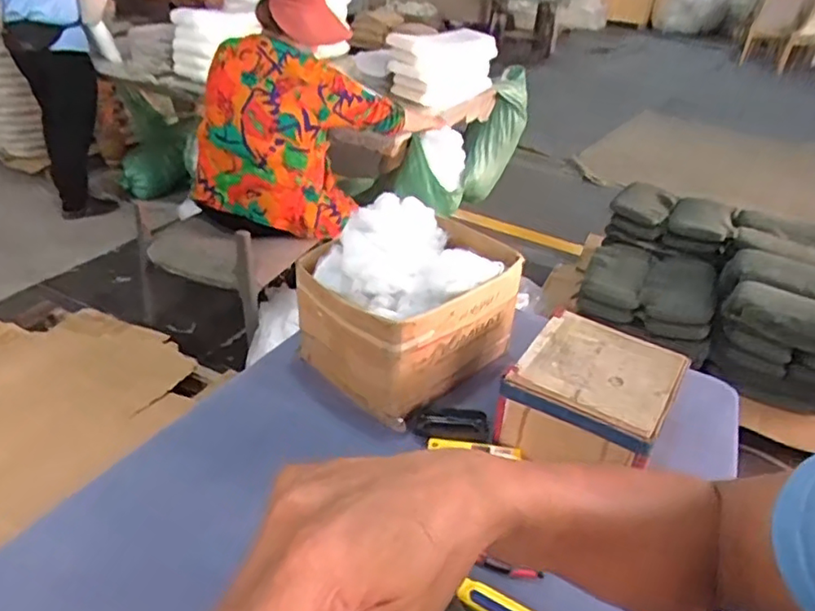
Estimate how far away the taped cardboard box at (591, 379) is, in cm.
90.2
